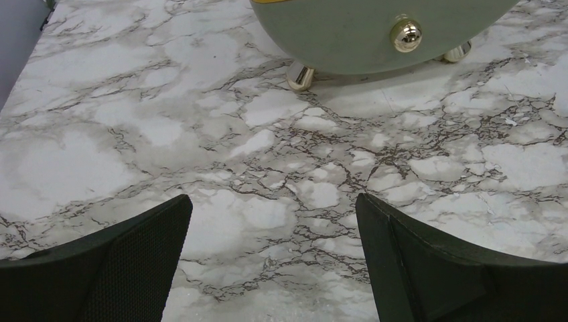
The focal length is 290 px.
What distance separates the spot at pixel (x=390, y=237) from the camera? 10.5 centimeters.
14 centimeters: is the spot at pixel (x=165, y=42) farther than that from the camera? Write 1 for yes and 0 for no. 1
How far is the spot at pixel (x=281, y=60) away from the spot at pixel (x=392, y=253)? 24.4 centimeters.
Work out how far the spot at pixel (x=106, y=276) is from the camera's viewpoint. 7.8 centimeters.
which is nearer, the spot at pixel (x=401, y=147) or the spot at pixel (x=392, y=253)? The spot at pixel (x=392, y=253).
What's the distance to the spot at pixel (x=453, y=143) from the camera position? 23.3 centimeters.
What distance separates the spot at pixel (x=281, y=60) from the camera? 29.8 centimeters.
